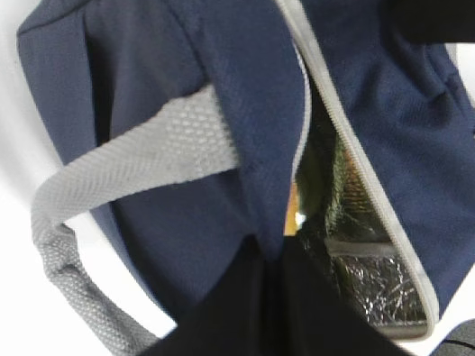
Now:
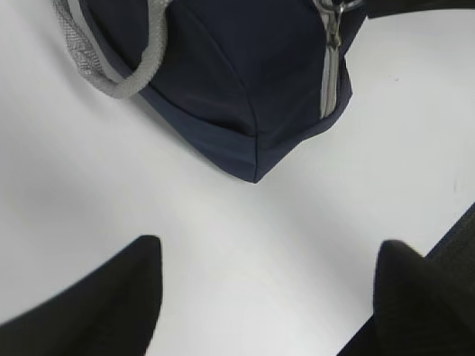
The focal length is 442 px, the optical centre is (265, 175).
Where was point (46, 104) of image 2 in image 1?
out of view
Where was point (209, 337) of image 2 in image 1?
out of view
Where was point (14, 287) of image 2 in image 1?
out of view
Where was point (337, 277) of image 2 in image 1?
out of view
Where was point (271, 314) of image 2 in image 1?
out of view
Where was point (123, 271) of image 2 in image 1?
on the gripper
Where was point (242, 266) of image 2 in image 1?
out of view
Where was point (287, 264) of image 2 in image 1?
out of view
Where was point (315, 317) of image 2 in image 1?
out of view
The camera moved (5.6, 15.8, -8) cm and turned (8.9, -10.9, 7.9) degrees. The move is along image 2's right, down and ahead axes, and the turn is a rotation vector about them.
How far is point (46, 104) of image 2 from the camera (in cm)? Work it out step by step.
Same point in image 1: out of view, so can't triangulate
Estimated depth ≈ 37.1 cm
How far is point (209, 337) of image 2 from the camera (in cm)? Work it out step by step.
Same point in image 1: out of view, so can't triangulate
Estimated depth ≈ 34.6 cm
